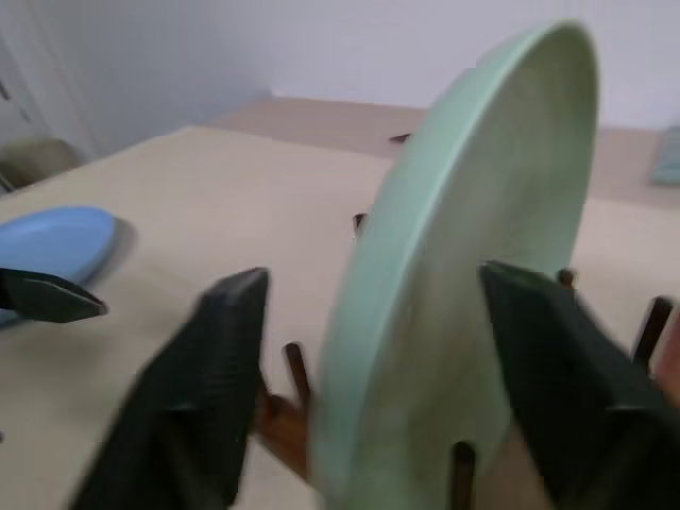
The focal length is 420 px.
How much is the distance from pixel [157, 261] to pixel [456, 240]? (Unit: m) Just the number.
0.326
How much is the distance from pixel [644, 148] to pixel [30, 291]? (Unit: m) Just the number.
0.543
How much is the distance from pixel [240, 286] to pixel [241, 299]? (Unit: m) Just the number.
0.004
